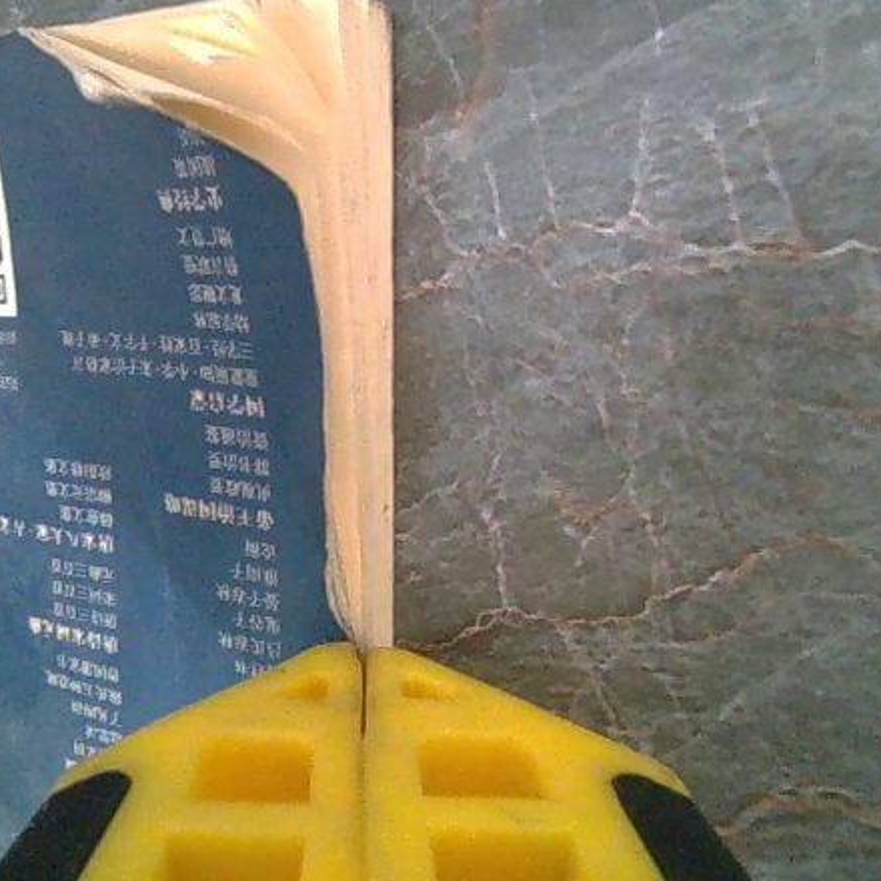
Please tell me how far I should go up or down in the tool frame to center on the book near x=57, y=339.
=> 34 mm up
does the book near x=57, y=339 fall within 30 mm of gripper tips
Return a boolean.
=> false
